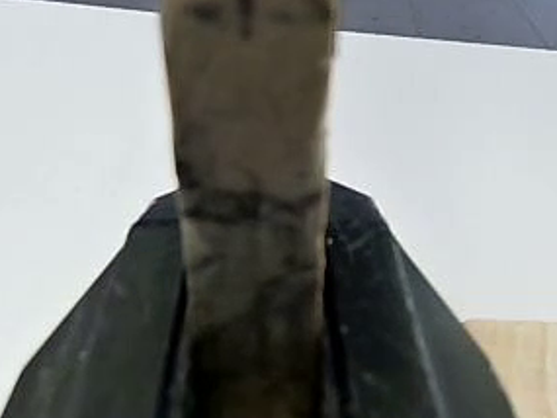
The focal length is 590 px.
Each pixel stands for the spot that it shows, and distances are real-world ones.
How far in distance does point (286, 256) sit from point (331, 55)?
0.021m

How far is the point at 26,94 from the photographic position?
1.213 ft

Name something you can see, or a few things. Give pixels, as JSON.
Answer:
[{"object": "crossbar", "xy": [253, 59]}]

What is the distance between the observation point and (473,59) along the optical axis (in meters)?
0.414

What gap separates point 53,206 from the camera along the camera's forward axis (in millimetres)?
293

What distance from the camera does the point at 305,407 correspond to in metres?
0.068

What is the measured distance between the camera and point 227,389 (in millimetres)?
67

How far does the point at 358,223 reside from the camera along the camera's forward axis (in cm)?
7.1

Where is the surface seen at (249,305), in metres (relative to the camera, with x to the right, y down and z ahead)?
(-0.003, 0.010, 0.062)

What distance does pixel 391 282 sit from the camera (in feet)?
0.210

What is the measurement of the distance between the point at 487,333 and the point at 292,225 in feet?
0.536

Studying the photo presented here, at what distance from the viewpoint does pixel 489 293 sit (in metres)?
0.258

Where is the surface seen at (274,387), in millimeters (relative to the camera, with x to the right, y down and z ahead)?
(0, 20, 67)
